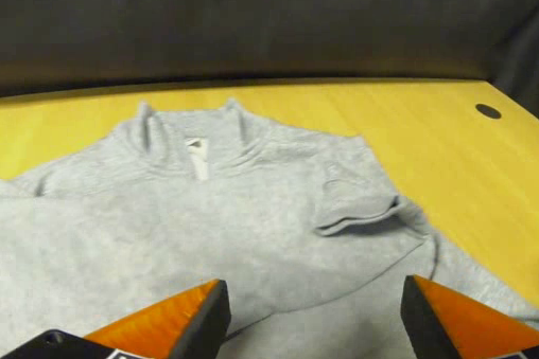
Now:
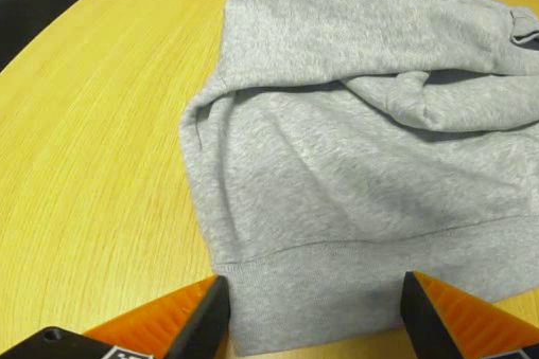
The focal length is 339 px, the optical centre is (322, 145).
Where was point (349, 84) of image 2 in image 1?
out of view
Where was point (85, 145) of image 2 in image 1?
out of view
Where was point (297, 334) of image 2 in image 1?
out of view
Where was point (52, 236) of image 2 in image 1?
out of view
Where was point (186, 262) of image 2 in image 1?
out of view
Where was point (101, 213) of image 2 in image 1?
out of view
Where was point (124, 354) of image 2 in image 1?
on the gripper
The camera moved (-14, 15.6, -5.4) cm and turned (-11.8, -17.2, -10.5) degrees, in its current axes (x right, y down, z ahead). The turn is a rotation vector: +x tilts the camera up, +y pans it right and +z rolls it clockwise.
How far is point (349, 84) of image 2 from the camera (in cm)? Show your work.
Match in image 1: out of view, so can't triangulate
Depth: about 24.0 cm
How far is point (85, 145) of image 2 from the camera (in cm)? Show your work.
Match in image 1: out of view, so can't triangulate
Depth: about 19.5 cm
